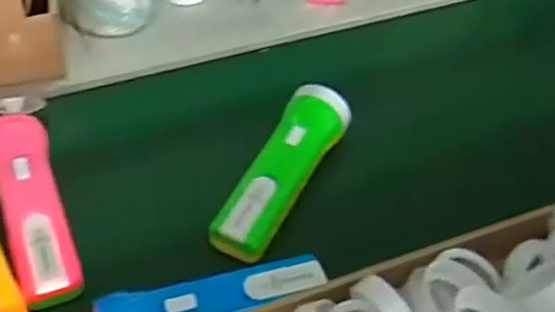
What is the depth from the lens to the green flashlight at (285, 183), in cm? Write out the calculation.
Opposite edges: (334, 89), (228, 255)
True size across the view ≈ 15.5 cm
Apparent size = √((334 − 228)² + (255 − 89)²) = 197 px
Focal length ≈ 740 px
Distance from the camera = focal length × true size / apparent size = 740 × 15.5 / 197 = 58.2 cm
